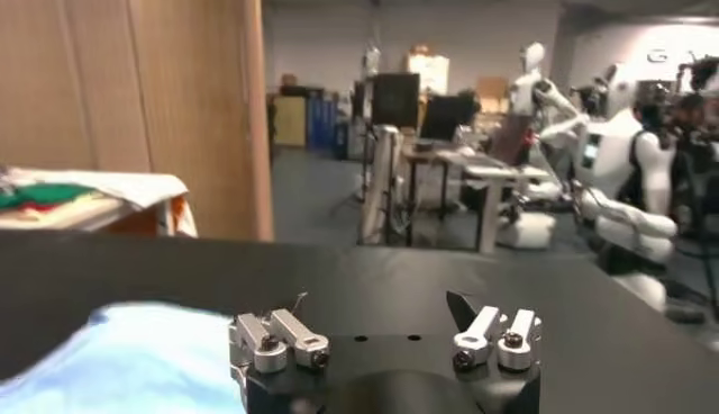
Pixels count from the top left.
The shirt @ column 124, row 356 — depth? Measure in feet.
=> 1.2 ft
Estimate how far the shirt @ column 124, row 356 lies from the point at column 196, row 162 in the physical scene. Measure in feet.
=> 5.9 ft
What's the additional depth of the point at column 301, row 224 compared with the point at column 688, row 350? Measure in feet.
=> 9.6 ft
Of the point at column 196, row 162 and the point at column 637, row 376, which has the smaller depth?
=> the point at column 637, row 376
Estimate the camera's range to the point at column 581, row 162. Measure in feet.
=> 5.9 ft
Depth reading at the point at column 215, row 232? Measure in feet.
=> 7.0 ft
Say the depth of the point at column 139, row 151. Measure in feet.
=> 6.2 ft
